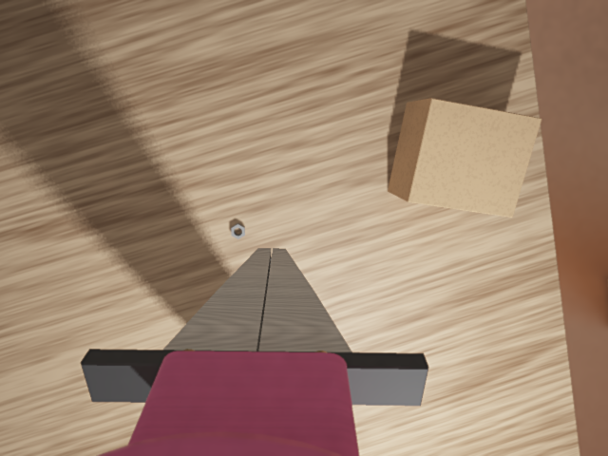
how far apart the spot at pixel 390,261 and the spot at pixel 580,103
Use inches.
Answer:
47.5
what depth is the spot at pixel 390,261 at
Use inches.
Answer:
19.9
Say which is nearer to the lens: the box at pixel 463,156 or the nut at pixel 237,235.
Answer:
box
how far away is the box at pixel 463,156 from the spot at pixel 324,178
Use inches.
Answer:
6.1
